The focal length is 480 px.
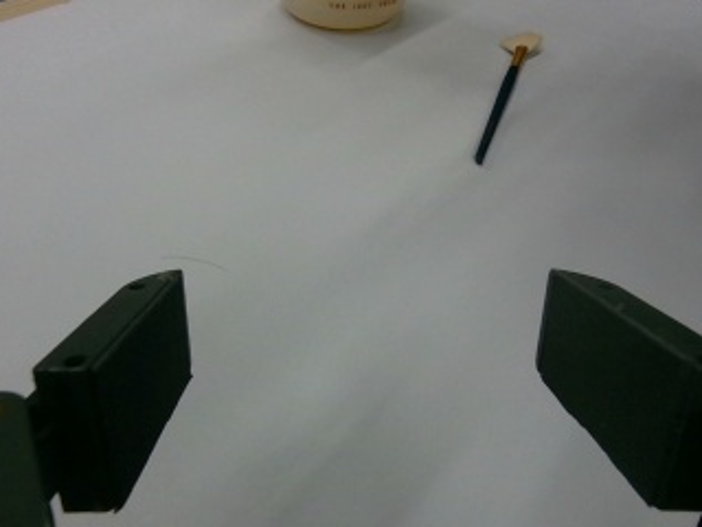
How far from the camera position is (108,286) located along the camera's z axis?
195 millimetres

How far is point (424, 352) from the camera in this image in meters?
0.189

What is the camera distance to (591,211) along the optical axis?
25.2 cm

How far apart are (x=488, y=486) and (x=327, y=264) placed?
0.107 metres

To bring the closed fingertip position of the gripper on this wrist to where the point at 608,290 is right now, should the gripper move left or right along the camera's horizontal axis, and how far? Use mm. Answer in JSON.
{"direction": "right", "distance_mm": 42}

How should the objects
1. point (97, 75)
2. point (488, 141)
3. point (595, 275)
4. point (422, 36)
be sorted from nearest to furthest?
point (595, 275) < point (488, 141) < point (97, 75) < point (422, 36)

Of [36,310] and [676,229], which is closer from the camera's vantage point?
[36,310]

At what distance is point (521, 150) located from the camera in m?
0.282

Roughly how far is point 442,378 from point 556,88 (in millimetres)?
244

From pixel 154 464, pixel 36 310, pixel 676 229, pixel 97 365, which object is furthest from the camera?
pixel 676 229

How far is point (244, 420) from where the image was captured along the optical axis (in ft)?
0.539

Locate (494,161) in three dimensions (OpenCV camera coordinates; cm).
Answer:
(8.1, -5.8, 27.3)

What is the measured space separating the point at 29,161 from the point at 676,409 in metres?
0.289

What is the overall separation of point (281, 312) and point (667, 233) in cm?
19.7

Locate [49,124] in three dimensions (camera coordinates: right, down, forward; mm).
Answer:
(-176, -81, 266)

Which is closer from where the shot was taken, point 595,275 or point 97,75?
point 595,275

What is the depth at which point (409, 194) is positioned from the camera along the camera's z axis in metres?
0.249

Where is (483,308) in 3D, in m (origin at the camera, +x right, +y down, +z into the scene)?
(0.056, 0.019, 0.205)

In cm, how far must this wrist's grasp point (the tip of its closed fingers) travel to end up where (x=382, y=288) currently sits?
9.5

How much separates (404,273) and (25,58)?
30.3cm

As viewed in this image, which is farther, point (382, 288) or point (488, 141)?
point (488, 141)

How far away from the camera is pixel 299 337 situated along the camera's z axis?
0.617 feet

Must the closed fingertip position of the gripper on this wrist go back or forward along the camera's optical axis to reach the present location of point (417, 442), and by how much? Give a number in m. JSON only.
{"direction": "forward", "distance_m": 0.052}

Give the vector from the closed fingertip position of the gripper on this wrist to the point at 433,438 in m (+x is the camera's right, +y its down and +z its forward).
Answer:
(0.024, 0.054, 0.054)

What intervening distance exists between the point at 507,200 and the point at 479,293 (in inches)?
2.61

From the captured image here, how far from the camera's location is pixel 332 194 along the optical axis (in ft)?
0.802

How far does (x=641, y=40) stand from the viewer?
1.251 feet
